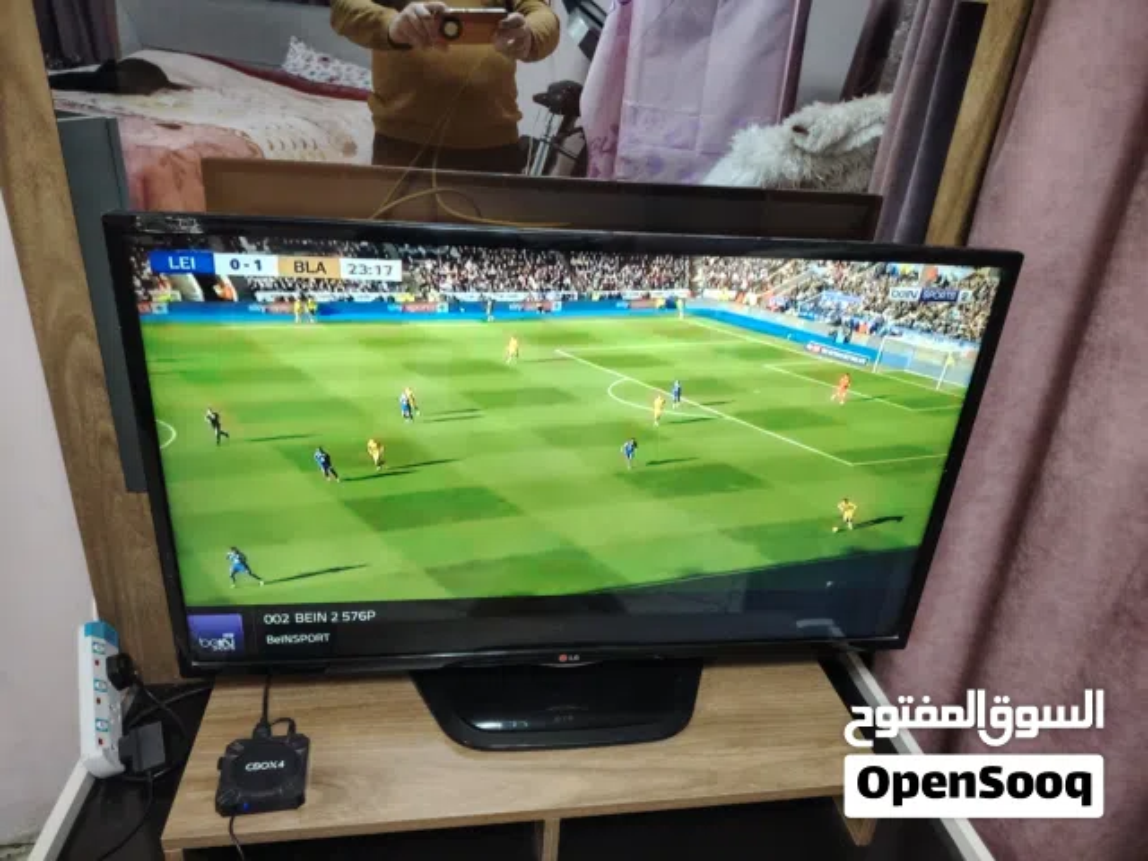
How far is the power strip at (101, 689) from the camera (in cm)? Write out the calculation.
Edges: (99, 619), (103, 778)
Physical size ≈ 22.1 cm
Size in the image = √((103 − 99)² + (778 − 619)²) = 159 px
Focal length ≈ 800 px
Distance = focal length × physical size ÷ size in the image = 800 × 22.1 ÷ 159 = 111.2 cm
